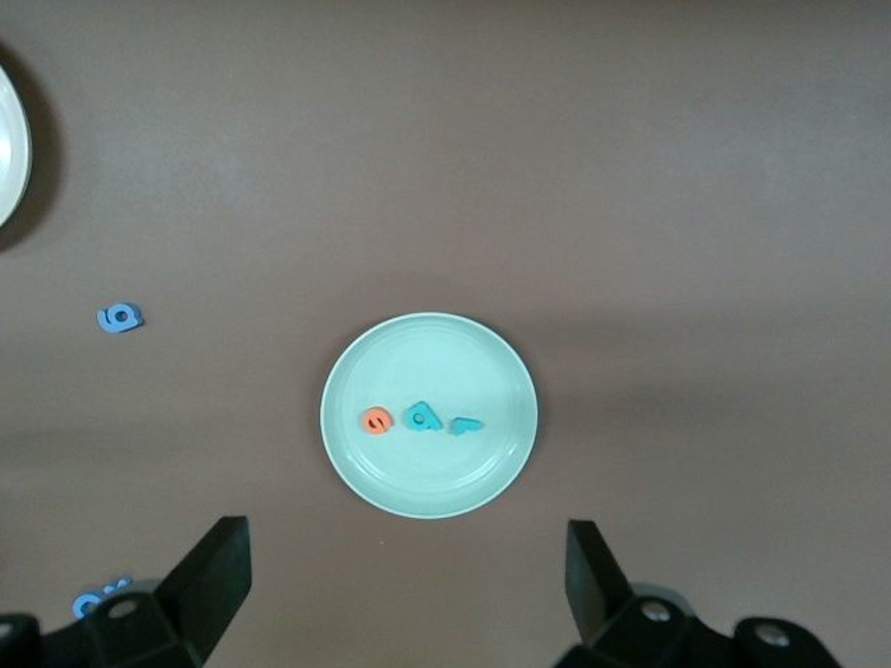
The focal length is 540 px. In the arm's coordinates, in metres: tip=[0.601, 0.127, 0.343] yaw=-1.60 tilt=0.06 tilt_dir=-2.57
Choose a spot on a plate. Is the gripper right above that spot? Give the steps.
Plate: at (443, 361)
Where the gripper would land: (420, 340)
Gap right in the image ≈ 0.021 m
Gap up in the image ≈ -0.020 m
Image right, in the arm's axes = (cos(yaw), sin(yaw)) = (cos(-1.60), sin(-1.60)) = (-0.029, -1.000)
Image up, in the arm's axes = (-sin(yaw), cos(yaw)) = (1.000, -0.029)
Move = gap right * image right + gap up * image up = 0.021 * (-0.029, -1.000) + (-0.020) * (1.000, -0.029) = (-0.021, -0.020) m
Goal = tip + move = (0.601, 0.127) + (-0.021, -0.020) = (0.580, 0.107) m
Distance to move = sqrt((-0.021)^2 + (-0.020)^2) = 0.029 m
Lined up (within 0.02 m)? 0.029 >= 0.02, so no
